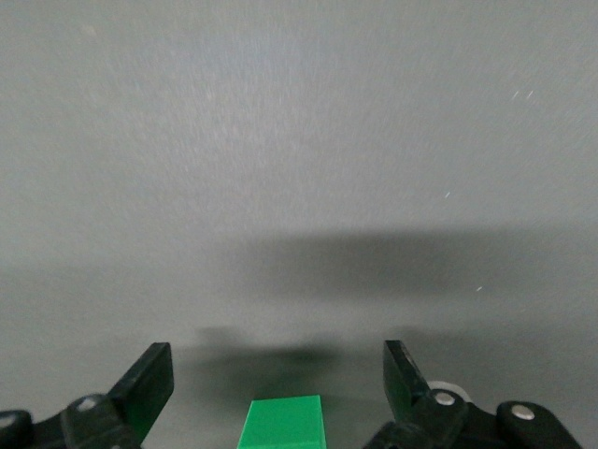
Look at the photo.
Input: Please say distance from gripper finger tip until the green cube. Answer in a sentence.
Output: The green cube lies roughly 27 mm from the fingertips.
